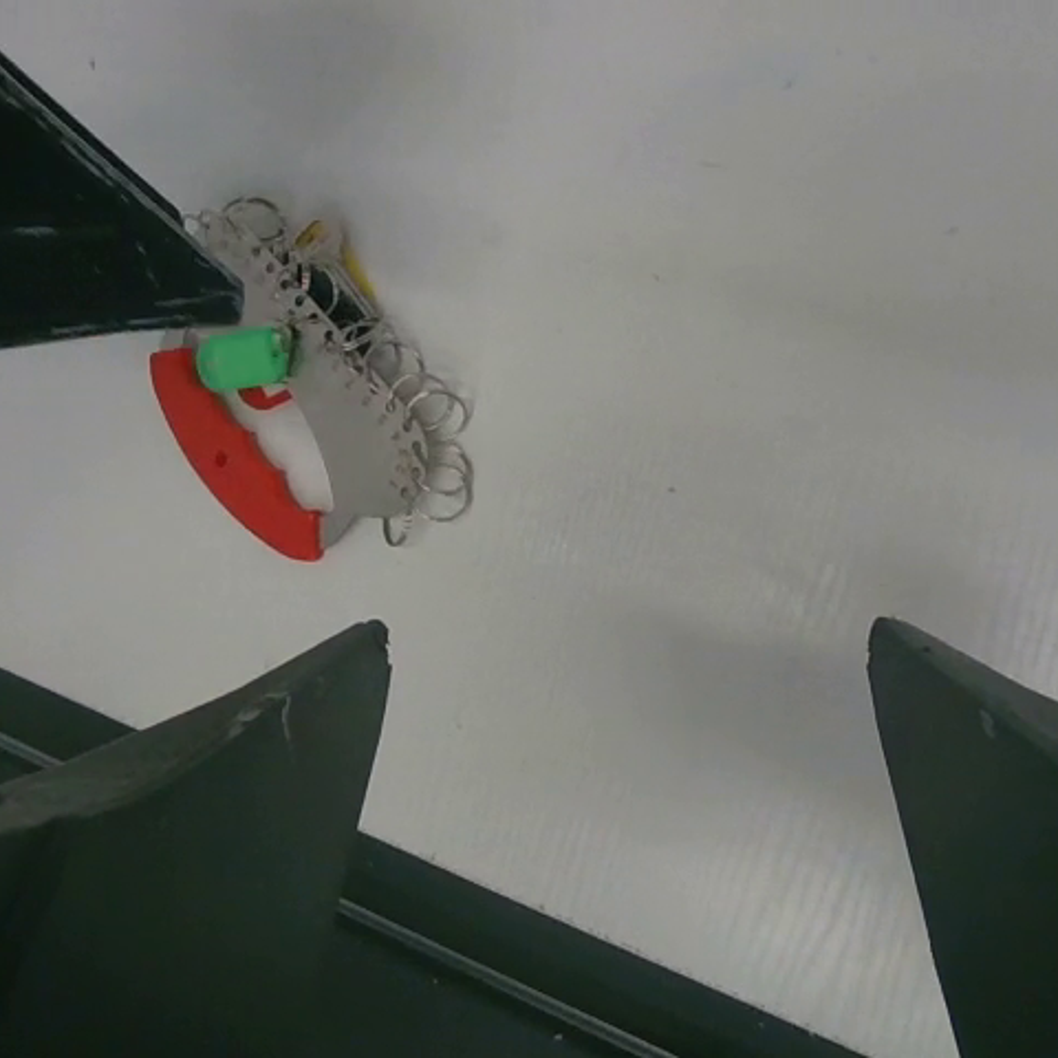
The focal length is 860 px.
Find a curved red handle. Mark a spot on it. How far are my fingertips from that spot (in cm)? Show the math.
Where the fingertips would meet: pixel (627, 641), depth ≈ 14.9 cm
Curved red handle: pixel (219, 446), depth ≈ 34.3 cm
Ahead = object depth - fingertip depth = 34.3 - 14.9 = 19.4 cm
Right of the fingertips ≈ -16.5 cm
Down from the fingertips ≈ -5.5 cm
Straight-line distance = sqrt(ahead^2 + right^2 + down^2) = sqrt(19.4^2 + (-16.5)^2 + (-5.5)^2) = 26.1 cm
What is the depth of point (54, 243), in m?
0.184
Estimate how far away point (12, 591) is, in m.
0.377
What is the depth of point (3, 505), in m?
0.382
